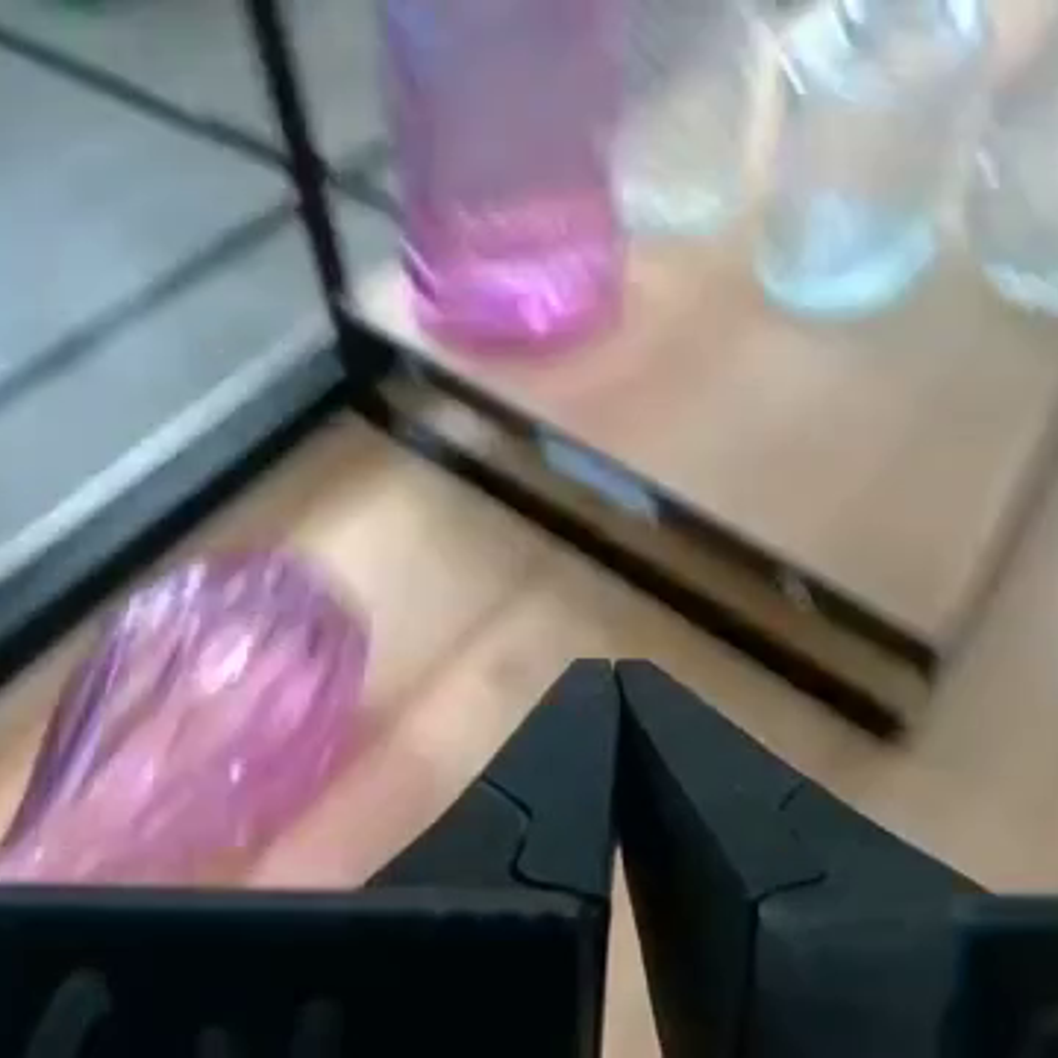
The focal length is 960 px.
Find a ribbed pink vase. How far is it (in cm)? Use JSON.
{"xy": [501, 63], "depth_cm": 21.7}
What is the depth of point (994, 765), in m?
0.23
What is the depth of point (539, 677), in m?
0.26
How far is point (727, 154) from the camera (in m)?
0.30
